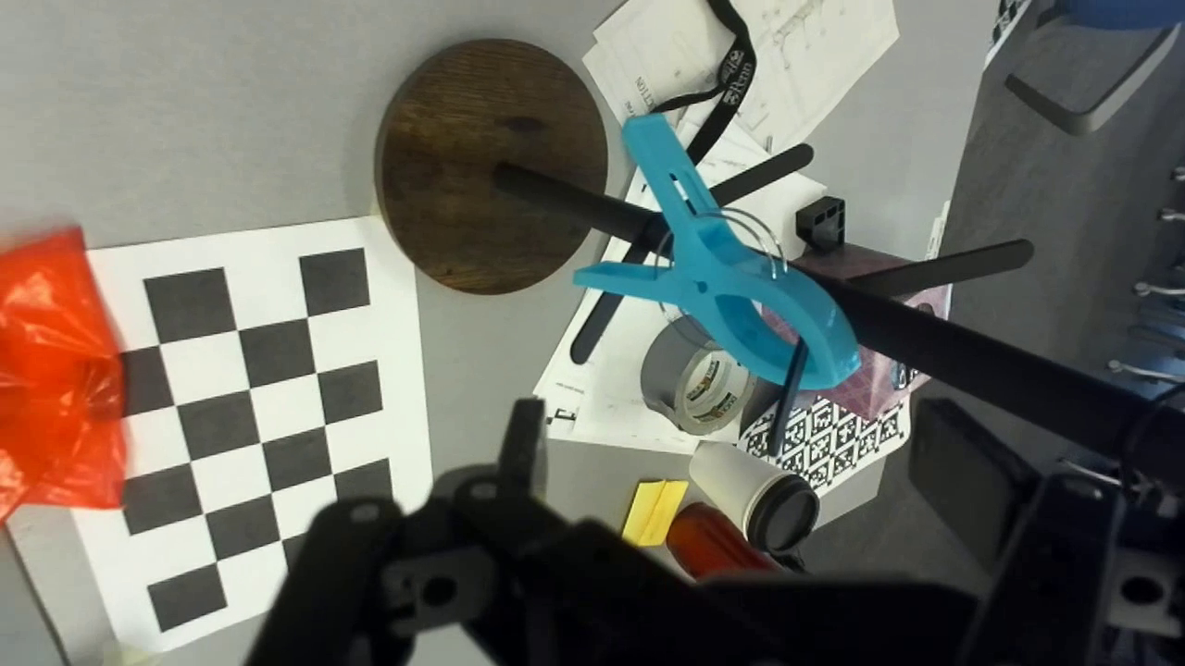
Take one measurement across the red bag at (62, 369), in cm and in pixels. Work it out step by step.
Actual size ≈ 14.7 cm
Endpoints: (62, 230), (62, 504)
Size in pixels = 504 - 230 = 274 px
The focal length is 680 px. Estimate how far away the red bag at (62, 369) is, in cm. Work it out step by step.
Depth = focal length · actual size / size in pixels = 680 · 14.7 / 274 = 36.5 cm
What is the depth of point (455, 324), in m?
0.49
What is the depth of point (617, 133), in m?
0.51
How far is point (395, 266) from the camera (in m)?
0.45
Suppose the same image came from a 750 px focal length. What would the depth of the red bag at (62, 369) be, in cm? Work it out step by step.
Depth = focal length · actual size / size in pixels = 750 · 14.7 / 274 = 40.2 cm
